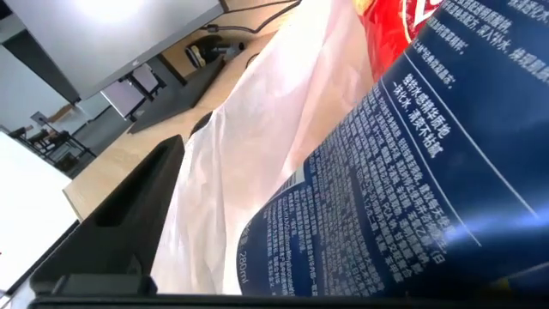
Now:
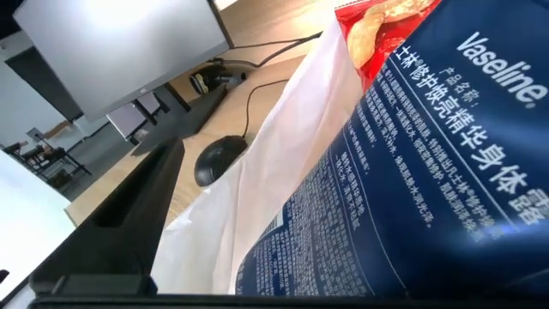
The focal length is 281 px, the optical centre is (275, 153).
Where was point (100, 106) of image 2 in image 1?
[94, 82]
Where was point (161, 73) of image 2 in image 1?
[154, 43]
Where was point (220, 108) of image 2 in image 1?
[218, 80]
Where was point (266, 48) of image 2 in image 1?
[262, 11]
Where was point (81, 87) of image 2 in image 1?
[73, 63]
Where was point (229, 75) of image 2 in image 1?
[226, 46]
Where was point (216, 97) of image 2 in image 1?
[213, 69]
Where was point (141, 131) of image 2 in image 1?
[140, 111]
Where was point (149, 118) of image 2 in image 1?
[148, 96]
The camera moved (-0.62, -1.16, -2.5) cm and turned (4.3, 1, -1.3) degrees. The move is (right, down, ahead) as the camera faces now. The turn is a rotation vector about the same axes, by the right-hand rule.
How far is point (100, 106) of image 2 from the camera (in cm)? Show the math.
Match in image 1: (94, 82)
Lens distortion: small
Without the rotation = (94, 82) rotated by (-4.3, -1, 1.3) degrees = (91, 99)
Parallax in x = 91 − 100 = -9 px, too small to triangulate
Estimated depth ≈ 69.2 cm
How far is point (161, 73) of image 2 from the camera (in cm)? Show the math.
Match in image 1: (154, 43)
Lens distortion: small
Without the rotation = (154, 43) rotated by (-4.3, -1, 1.3) degrees = (154, 63)
Parallax in y = 63 − 73 = -10 px
Pixels from centre = 63 − 153 = -90 px
Depth = (focal length × move down − pixels from centre × move ahead) ÷ parallax = (281 × (-1.16) − (-90) × (-2.5)) ÷ (-10) = (-325.96 − 225) ÷ (-10) = -550.96 ÷ (-10) = 55.1 cm
